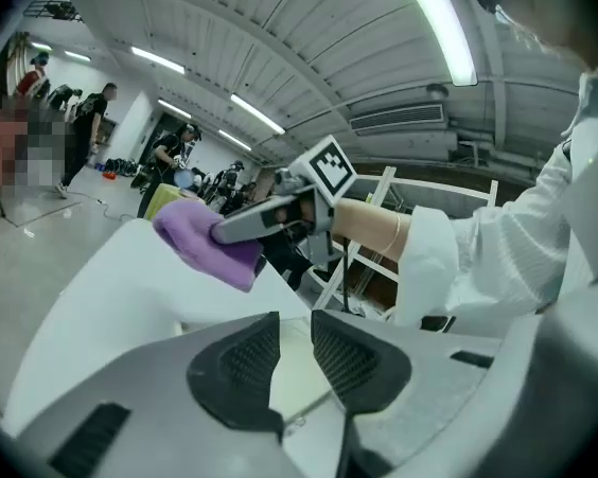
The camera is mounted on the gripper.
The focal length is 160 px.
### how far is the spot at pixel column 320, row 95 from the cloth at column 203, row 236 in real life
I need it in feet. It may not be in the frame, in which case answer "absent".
8.6 feet

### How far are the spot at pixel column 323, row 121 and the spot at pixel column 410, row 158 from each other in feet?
5.7 feet

